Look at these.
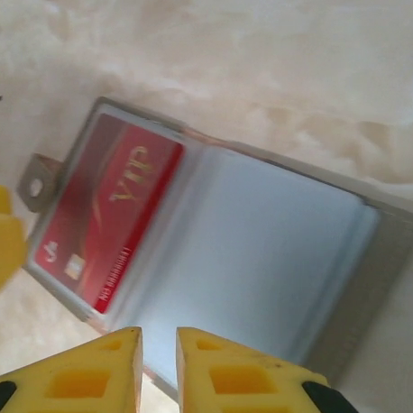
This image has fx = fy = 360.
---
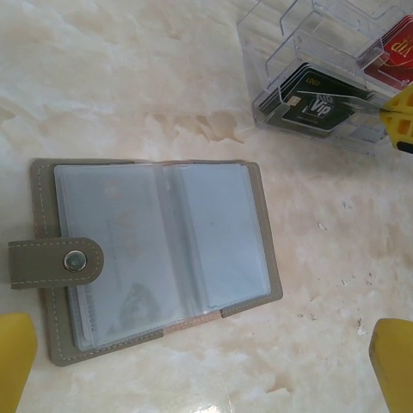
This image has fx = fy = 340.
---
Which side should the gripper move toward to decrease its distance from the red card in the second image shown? Right.
